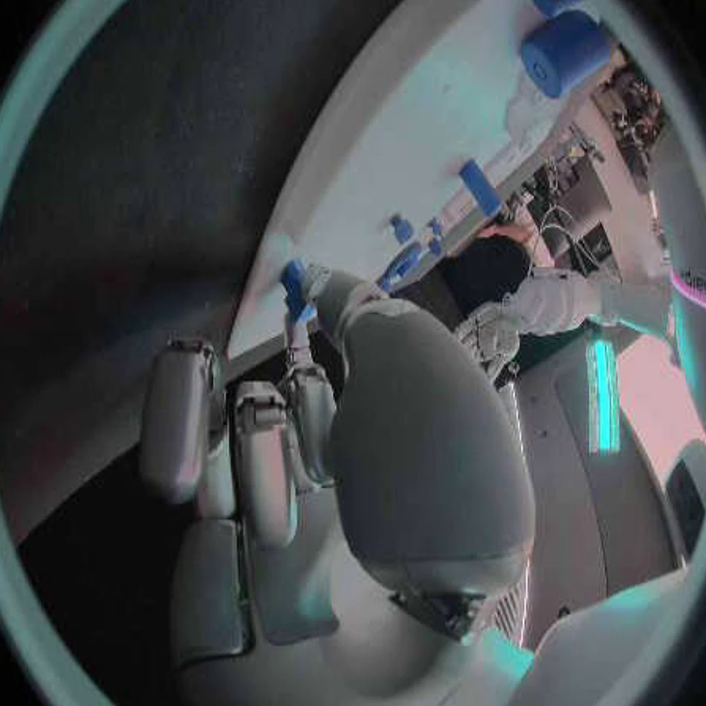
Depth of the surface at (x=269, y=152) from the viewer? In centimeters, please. 6 cm
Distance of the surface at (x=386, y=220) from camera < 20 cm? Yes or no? yes
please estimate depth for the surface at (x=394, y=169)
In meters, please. 0.09 m
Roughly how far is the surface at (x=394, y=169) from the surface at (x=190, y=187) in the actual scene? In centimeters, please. 8 cm
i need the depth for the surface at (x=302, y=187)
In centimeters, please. 8 cm
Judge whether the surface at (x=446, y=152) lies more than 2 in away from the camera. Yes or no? yes
